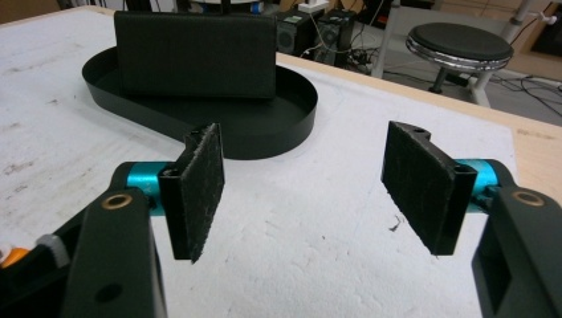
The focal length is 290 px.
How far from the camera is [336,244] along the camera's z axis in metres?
0.213

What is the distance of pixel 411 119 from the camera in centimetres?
34.3

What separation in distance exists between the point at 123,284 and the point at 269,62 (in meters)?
0.316

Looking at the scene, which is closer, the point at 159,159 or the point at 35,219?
the point at 35,219

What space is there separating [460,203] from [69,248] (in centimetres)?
9.8

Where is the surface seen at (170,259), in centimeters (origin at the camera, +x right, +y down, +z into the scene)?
(-7.6, 6.9, 19.9)

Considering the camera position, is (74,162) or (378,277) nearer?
(378,277)

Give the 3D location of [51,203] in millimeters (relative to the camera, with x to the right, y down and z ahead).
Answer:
(-184, 35, 229)

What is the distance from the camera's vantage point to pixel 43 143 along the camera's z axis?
28.1 cm

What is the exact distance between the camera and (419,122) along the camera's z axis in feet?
1.112

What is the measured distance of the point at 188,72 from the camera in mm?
337

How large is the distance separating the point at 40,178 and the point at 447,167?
1.007 ft

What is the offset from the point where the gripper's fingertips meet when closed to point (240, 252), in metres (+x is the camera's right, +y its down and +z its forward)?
(-0.037, 0.058, 0.092)

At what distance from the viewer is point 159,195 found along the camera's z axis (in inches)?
3.12

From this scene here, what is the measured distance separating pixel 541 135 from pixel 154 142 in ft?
1.455

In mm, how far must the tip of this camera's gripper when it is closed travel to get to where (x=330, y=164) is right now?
170

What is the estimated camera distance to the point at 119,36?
1.076 feet

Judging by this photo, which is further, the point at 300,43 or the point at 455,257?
the point at 300,43

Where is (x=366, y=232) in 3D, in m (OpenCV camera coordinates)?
(0.067, 0.056, 0.222)

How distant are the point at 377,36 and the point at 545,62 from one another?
1.117 meters

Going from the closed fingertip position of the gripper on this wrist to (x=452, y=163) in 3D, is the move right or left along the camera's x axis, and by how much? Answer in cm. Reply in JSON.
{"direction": "right", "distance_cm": 3.8}

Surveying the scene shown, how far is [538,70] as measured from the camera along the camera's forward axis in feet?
6.351

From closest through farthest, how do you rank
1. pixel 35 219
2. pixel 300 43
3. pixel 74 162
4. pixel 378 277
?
pixel 378 277 → pixel 35 219 → pixel 74 162 → pixel 300 43

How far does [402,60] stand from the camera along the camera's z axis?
2.011m

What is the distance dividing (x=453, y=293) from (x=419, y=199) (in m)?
0.147

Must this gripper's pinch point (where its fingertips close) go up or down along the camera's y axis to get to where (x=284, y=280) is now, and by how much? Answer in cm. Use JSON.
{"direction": "down", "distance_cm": 7.2}

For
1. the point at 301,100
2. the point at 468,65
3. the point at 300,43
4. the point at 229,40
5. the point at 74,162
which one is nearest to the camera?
the point at 74,162
